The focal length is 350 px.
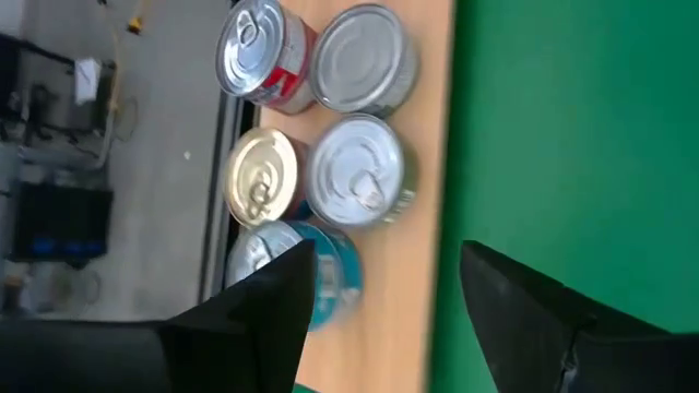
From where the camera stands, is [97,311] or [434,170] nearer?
[434,170]

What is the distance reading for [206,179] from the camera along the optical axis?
5.945 feet

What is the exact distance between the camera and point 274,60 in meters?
0.27

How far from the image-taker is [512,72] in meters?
0.28

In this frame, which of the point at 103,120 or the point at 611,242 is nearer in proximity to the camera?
the point at 611,242

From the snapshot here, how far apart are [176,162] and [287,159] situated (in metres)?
1.94

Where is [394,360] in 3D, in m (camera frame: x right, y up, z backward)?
(0.031, -0.117, -0.256)

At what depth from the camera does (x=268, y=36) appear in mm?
279

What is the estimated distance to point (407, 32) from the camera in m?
0.28

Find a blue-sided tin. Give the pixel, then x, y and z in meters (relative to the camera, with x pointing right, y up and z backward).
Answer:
(333, 268), at (-0.013, -0.048, -0.251)

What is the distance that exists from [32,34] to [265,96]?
4.65 m

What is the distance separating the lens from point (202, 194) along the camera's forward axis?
181.5 centimetres

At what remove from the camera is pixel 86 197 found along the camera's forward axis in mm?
2278

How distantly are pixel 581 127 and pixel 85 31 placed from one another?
3686mm

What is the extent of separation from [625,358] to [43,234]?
9.169 feet

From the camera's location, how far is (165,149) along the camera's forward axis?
6.717 feet

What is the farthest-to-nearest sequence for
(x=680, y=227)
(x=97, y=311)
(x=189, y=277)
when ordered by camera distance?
(x=97, y=311)
(x=189, y=277)
(x=680, y=227)

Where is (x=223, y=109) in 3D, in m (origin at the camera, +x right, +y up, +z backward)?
(-0.660, 0.460, -1.802)
